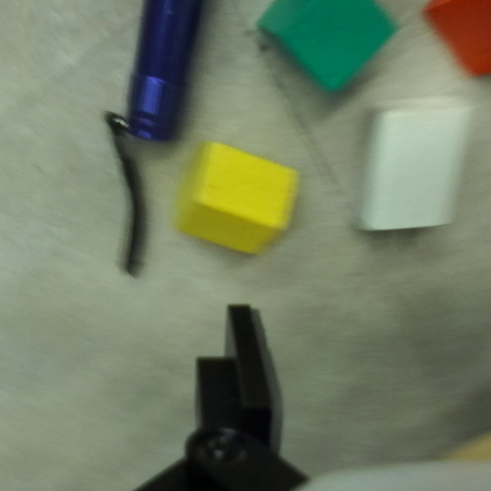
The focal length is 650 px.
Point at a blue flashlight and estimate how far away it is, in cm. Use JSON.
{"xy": [164, 60], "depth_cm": 25.1}
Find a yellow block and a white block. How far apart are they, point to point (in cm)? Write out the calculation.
Yellow block: at (240, 199), depth ≈ 26.8 cm
White block: at (416, 169), depth ≈ 28.3 cm
Offset across the image ≈ 7.9 cm
Depth offset = 28.3 - 26.8 = 1.5 cm
Distance = √(offset across the image² + depth offset²) = √(7.9² + 1.5²) = 8.0 cm
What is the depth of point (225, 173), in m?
0.266
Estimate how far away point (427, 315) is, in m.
0.353
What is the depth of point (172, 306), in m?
0.332
